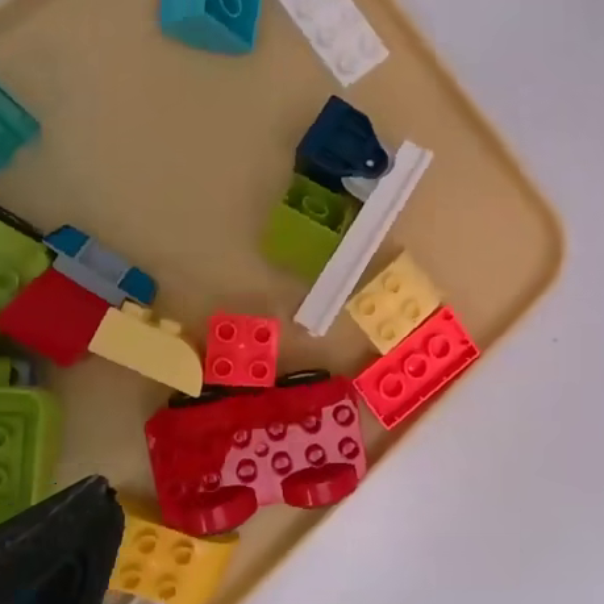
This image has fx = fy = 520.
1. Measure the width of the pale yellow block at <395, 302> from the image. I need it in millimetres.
Approximately 32 mm
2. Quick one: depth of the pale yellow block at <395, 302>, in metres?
Approximately 0.252 m
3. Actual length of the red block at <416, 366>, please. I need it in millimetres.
Approximately 65 mm
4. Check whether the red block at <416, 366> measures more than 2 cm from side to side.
Yes
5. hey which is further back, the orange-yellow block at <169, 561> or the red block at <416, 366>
The red block
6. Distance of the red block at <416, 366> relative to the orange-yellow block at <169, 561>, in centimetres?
Approximately 14.6 cm
